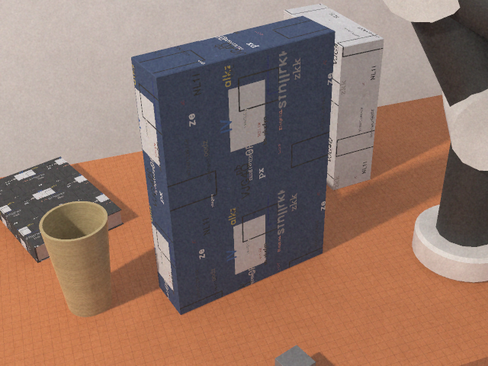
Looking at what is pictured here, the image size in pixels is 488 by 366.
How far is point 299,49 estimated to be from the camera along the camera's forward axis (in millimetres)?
625

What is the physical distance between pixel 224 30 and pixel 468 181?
550mm

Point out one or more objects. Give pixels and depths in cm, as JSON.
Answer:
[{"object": "cup", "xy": [80, 255], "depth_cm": 65.5}]

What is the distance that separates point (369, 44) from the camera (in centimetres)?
80.4

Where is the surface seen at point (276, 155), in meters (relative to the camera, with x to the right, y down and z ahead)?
(0.033, -0.028, 0.675)

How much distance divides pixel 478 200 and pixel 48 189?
1.773ft

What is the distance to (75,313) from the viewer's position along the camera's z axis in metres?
0.712

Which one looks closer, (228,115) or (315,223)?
(228,115)

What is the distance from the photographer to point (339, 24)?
85.1cm

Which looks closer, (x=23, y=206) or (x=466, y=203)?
(x=466, y=203)

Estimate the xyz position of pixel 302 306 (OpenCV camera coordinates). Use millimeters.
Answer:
(64, 135, 718)

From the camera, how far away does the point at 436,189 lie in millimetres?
901

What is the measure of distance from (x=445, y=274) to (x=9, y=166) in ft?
2.396

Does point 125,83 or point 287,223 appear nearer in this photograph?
point 287,223

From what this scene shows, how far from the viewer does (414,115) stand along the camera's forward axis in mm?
1080

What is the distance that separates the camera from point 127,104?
3.669 feet

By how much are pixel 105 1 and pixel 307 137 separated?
491 millimetres

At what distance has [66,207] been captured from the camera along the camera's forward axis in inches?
27.36
